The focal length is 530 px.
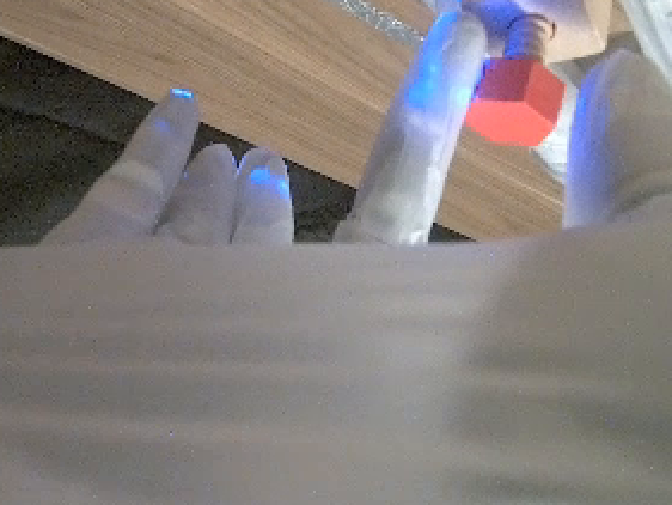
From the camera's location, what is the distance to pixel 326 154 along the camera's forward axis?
1.903 feet

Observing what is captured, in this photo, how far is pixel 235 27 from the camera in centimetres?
39.1

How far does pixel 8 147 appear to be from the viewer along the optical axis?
0.456 m

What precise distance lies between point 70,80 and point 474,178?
423 mm

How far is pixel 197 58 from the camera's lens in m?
0.439

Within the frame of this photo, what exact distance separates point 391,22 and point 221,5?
12.3 cm

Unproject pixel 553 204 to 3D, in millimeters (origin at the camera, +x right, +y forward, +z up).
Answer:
(242, 616, 52)

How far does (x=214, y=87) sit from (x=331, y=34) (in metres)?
0.149

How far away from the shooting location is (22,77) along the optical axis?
18.27 inches

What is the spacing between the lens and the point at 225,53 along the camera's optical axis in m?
0.427

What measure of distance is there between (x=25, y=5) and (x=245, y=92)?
0.192 meters

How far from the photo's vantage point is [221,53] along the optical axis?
1.403ft

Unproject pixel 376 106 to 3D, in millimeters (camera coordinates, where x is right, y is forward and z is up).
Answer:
(35, 468, 121)

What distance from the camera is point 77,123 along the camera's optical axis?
488 mm

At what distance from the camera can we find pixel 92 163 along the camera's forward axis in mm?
494

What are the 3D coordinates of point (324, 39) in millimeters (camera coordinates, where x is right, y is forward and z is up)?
(-10, 390, 149)

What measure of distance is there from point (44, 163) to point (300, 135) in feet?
0.813
